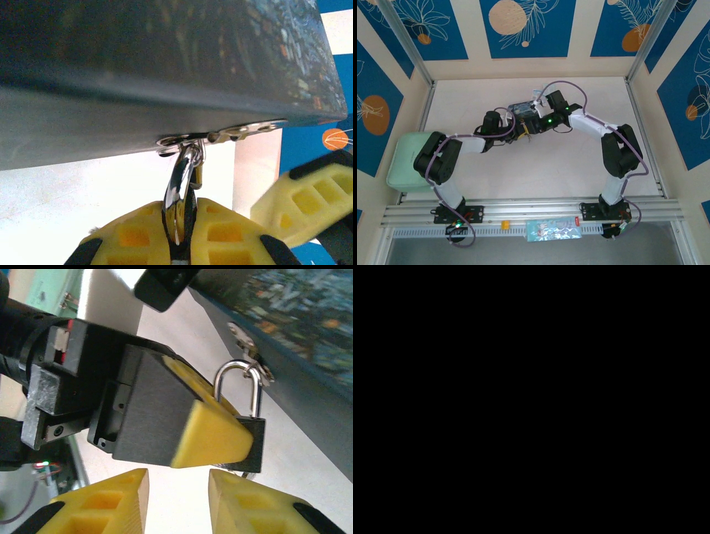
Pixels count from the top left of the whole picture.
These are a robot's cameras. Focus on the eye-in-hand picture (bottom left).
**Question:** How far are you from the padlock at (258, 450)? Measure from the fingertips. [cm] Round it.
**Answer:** 5 centimetres

